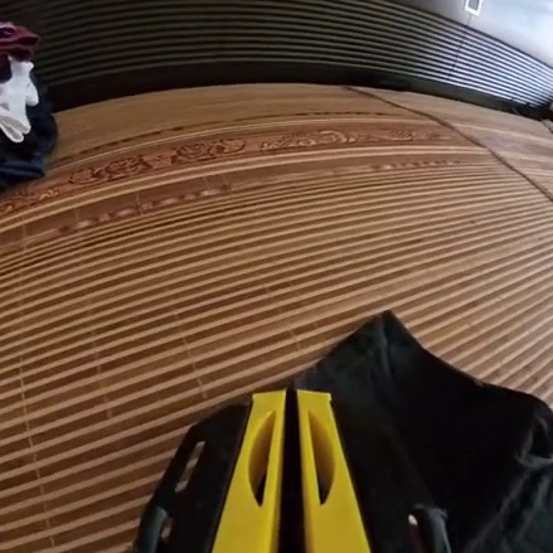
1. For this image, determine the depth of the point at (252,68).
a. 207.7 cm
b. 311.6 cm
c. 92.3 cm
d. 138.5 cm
c. 92.3 cm
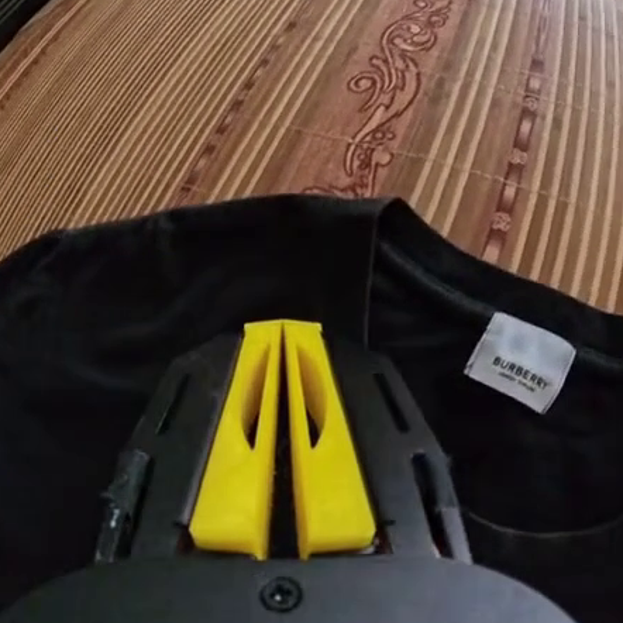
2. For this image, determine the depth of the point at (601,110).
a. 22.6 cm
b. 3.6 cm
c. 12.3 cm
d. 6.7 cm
a. 22.6 cm
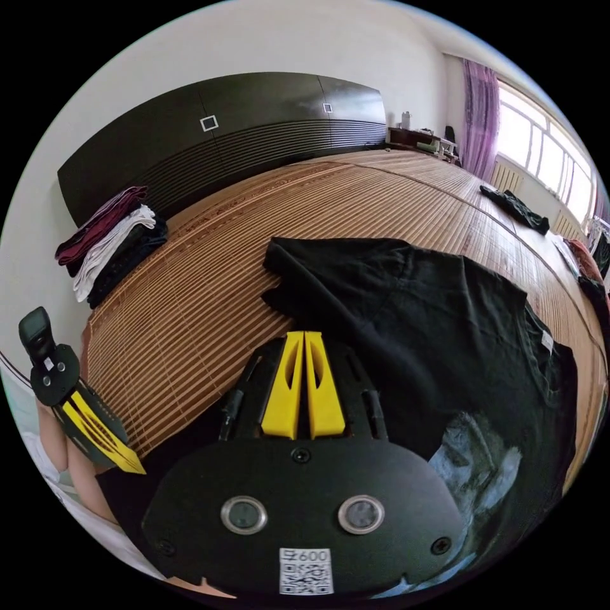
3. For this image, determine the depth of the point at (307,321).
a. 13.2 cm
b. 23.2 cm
b. 23.2 cm
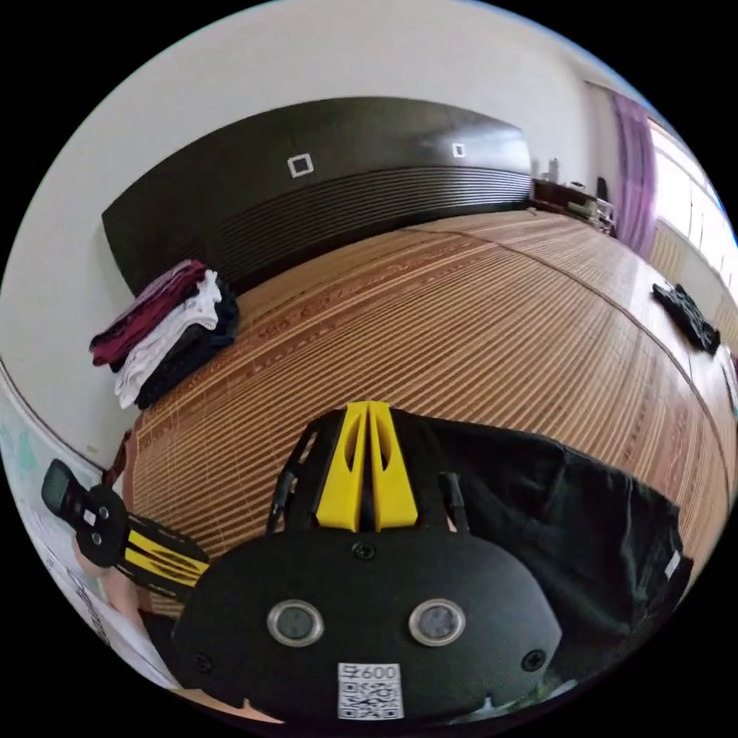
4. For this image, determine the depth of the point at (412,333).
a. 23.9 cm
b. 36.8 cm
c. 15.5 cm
b. 36.8 cm
